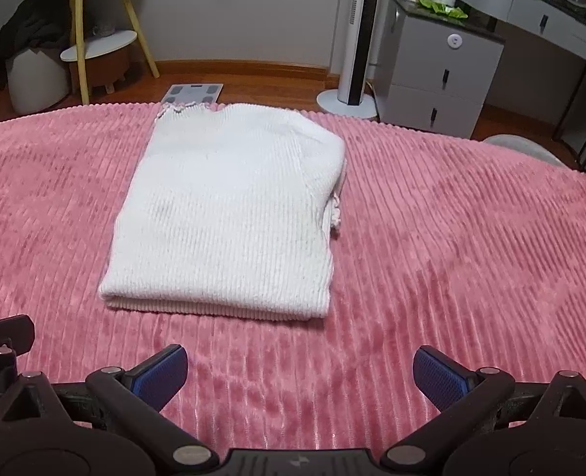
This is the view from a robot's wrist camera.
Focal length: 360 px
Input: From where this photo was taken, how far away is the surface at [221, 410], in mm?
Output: Approx. 243 mm.
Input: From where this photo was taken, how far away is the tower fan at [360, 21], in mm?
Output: Approx. 1238 mm.
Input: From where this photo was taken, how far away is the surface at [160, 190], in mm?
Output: Approx. 321 mm.
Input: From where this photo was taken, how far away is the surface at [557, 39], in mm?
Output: Approx. 964 mm.
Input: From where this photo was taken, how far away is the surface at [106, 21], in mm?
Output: Approx. 1444 mm.
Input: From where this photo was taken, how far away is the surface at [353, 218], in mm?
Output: Approx. 373 mm.
